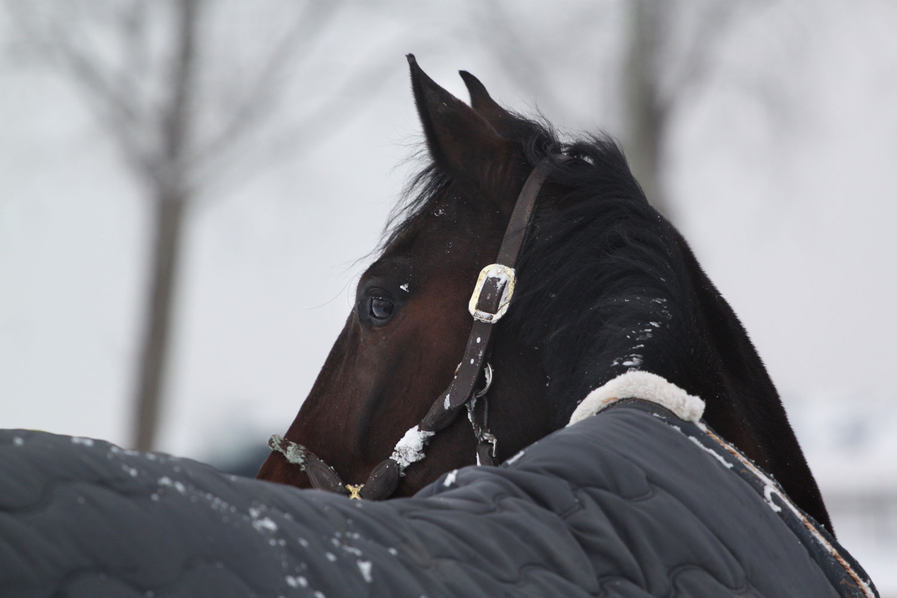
What's the spatial distance between the horse @ x=549, y=323 and the leather halter @ x=464, y=375? Give it in m. -> 0.13 m
Determine the distance from pixel x=465, y=346 to the brass halter buckle @ x=506, y=292. Give it in m. -> 0.09 m
Camera distance of pixel x=661, y=269? Give it in m. -> 1.61 m
how far away is pixel x=391, y=315 from pixel x=347, y=399
Give it in m. -> 0.14 m
